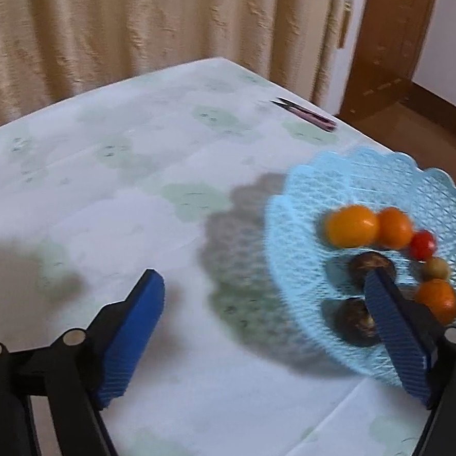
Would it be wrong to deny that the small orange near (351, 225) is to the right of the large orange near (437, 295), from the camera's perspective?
No
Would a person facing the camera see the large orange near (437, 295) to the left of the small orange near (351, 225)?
Yes
